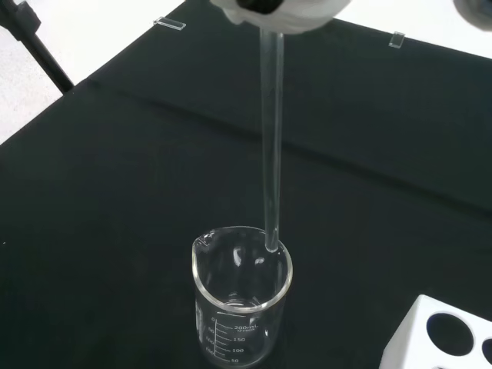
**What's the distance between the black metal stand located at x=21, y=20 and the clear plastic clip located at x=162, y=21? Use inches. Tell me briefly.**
Looks like 8.7 inches.

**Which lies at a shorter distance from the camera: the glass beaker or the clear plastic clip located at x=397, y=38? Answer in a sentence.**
The glass beaker is the nearer one.

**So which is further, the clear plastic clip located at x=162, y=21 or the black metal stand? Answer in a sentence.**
The clear plastic clip is further away.

